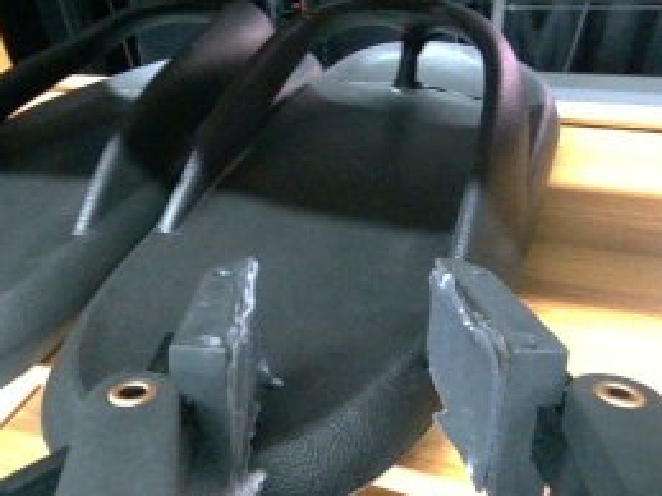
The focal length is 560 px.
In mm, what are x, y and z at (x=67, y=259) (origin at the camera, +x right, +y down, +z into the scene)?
(-73, 3, 149)

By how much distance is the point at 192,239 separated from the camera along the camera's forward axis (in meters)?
0.168

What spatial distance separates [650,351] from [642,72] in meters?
2.019

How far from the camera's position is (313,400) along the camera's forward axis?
0.096 meters

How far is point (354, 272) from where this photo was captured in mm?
152

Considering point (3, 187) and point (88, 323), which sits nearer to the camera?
point (88, 323)

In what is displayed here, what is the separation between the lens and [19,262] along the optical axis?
0.483 ft

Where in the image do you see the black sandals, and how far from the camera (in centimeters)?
(318,231), 17.2 centimeters

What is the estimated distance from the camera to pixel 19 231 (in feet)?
0.524

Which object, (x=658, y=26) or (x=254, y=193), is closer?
(x=254, y=193)

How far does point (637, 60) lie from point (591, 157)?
1.894 m

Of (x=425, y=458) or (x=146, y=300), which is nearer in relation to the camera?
(x=425, y=458)

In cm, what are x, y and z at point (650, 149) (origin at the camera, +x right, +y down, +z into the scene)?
(13.6, -4.2, 24.8)

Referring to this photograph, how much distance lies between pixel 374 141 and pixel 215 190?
0.066 meters

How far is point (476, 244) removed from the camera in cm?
12.8

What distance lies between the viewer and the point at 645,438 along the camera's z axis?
6.2 centimetres

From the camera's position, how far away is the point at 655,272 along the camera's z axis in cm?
17.9

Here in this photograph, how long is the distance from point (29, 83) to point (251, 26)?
0.309 ft
